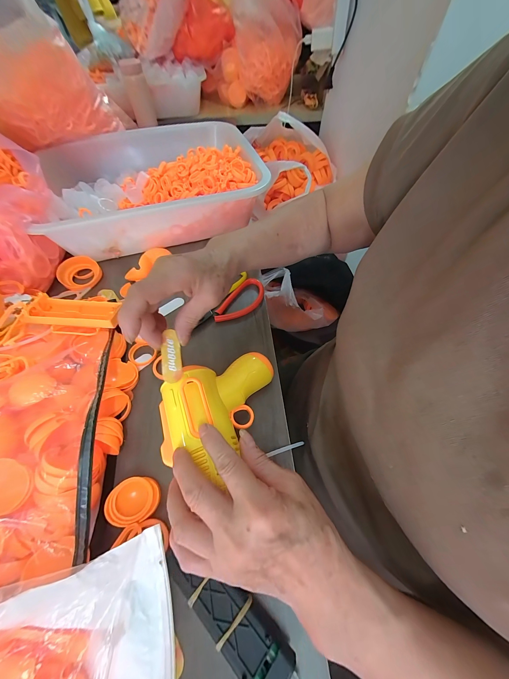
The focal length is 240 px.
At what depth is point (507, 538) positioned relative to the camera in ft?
0.37

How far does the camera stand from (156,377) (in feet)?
0.95

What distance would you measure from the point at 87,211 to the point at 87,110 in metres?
0.22

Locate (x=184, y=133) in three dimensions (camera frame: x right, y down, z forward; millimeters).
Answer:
(-145, -426, 487)

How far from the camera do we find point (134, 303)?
0.18 m

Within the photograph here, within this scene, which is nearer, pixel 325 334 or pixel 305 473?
pixel 305 473

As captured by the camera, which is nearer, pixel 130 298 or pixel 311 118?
pixel 130 298

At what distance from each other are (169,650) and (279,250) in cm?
36.1

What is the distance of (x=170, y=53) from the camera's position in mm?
688

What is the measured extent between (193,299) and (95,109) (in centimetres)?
51.4

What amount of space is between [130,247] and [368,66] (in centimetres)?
63.4

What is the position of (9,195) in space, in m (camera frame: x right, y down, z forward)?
(-0.315, -0.185, 0.303)

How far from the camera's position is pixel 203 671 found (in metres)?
0.17

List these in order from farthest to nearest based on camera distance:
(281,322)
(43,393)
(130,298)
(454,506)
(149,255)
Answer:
(281,322), (149,255), (43,393), (130,298), (454,506)

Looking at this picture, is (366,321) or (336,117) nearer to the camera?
(366,321)

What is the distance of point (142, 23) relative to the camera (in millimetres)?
618

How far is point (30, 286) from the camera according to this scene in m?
0.33

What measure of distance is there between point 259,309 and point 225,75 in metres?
0.89

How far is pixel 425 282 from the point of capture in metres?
0.16

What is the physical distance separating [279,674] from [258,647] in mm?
18

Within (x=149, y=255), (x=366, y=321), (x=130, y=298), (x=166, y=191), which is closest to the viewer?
(x=130, y=298)

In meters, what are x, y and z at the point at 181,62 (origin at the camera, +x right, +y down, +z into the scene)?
(-0.212, -0.800, 0.681)

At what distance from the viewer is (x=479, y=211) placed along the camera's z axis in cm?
13.9
